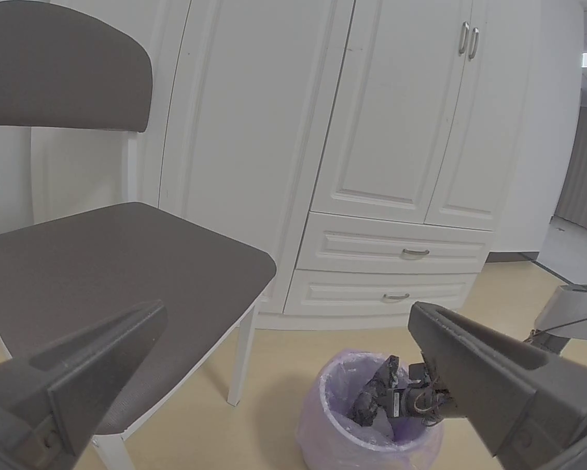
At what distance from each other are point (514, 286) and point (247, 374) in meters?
1.78

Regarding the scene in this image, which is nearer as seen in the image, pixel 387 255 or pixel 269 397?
pixel 269 397

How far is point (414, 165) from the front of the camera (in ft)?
2.43

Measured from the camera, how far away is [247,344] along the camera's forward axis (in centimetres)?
54.6

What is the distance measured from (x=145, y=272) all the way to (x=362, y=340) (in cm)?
82.2

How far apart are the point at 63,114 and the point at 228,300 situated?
0.41 meters

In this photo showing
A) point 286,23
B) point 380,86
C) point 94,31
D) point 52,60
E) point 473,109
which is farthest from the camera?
point 473,109

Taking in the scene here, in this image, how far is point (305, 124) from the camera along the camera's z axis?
63.0 cm

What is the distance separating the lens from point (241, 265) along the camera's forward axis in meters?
0.43

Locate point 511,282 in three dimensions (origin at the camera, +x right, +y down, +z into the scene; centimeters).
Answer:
(148.0, 39.9, 157.0)

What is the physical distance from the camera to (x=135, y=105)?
1.511 ft

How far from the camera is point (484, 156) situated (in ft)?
2.57

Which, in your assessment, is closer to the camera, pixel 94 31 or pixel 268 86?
pixel 94 31

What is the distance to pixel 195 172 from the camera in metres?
0.63

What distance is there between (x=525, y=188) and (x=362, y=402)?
2051 millimetres

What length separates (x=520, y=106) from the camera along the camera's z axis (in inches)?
28.58

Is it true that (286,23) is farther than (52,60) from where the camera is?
Yes

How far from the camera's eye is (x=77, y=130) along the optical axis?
0.52m

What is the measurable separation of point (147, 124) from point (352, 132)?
511mm

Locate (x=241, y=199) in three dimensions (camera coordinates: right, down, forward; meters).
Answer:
(-0.136, -0.089, 0.688)

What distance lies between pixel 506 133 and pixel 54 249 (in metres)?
1.25

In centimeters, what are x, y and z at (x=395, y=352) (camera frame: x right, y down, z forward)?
(35.9, 42.8, 91.8)

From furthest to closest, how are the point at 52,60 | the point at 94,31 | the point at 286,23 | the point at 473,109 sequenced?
the point at 473,109 > the point at 286,23 > the point at 94,31 > the point at 52,60
